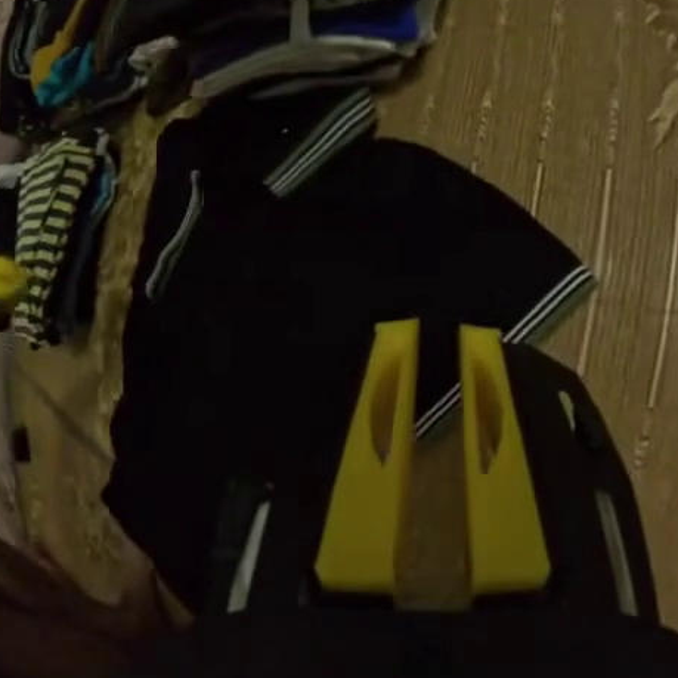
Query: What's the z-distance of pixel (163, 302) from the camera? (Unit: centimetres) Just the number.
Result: 52.6
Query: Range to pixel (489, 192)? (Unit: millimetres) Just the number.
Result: 289
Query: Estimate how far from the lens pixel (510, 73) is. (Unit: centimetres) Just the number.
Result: 29.1
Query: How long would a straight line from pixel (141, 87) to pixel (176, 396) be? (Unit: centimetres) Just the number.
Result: 56.6
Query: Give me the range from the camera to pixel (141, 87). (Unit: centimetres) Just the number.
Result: 65.3
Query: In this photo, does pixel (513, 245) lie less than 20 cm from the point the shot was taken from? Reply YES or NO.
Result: NO.
